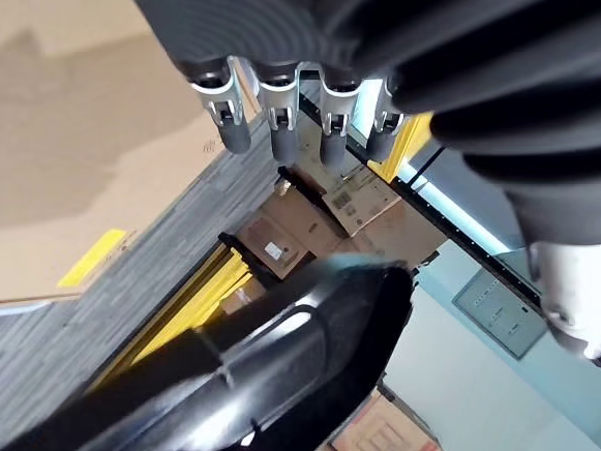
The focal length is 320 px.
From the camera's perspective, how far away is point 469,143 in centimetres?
6.4

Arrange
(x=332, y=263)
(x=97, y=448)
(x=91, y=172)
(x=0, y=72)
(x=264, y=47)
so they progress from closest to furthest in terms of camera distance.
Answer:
(x=264, y=47), (x=97, y=448), (x=332, y=263), (x=0, y=72), (x=91, y=172)

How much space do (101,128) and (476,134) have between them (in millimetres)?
358

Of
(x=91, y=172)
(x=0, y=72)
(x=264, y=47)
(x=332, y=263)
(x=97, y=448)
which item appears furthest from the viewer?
(x=91, y=172)

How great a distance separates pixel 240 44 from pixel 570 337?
15.7 cm

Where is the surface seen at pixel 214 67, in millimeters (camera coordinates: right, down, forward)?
(-23, -43, 93)

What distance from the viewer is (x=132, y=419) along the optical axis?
11.2 cm

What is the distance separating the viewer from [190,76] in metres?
0.098

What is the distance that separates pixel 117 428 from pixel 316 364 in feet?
0.376

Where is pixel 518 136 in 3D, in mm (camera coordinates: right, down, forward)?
(37, -15, 54)

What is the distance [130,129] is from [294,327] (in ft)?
0.986

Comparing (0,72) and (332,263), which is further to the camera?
(0,72)

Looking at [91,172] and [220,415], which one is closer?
[220,415]

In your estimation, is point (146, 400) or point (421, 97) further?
point (146, 400)

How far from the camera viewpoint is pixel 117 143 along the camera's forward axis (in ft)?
1.175

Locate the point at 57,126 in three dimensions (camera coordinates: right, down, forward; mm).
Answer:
(-205, -83, 293)

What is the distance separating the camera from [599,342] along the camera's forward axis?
0.122m

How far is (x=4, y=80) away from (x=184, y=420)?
256 mm

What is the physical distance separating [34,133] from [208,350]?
26.1cm

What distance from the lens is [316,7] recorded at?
6.5cm

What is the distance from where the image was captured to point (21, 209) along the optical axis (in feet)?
1.070

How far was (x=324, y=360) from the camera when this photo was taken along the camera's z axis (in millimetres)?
197

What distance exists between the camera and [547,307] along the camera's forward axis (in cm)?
11.4
